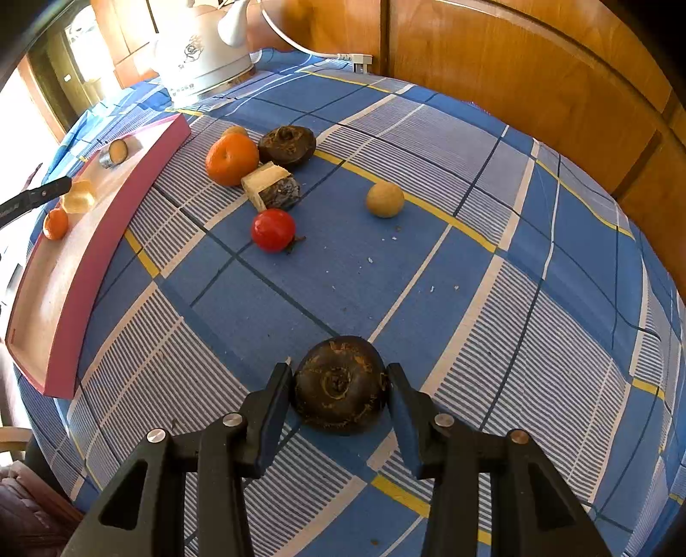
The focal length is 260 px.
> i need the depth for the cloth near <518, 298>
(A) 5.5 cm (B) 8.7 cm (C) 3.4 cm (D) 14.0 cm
(D)
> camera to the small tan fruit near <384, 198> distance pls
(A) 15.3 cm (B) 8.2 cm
(A)
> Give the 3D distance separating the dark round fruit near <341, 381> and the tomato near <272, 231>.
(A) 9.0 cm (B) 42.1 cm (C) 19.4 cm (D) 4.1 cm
(A)
